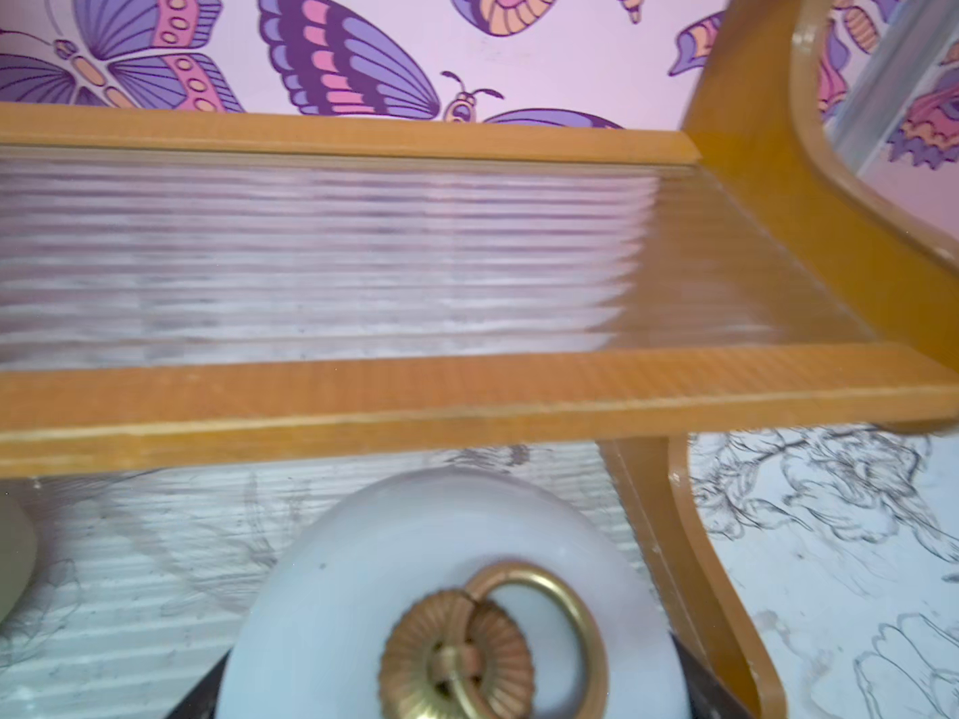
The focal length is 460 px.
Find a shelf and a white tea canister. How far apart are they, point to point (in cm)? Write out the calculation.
Shelf: at (379, 415), depth ~ 8.4 cm
White tea canister: at (321, 631), depth ~ 7.3 cm
Offset in the image plane ~ 3.3 cm
Depth offset = 8.4 - 7.3 = 1.1 cm
Total distance = sqrt(offset in the image plane**2 + depth offset**2) = sqrt(3.3**2 + 1.1**2) = 3.5 cm
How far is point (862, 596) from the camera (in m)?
0.240
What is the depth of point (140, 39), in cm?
39.9
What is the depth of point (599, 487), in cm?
26.8
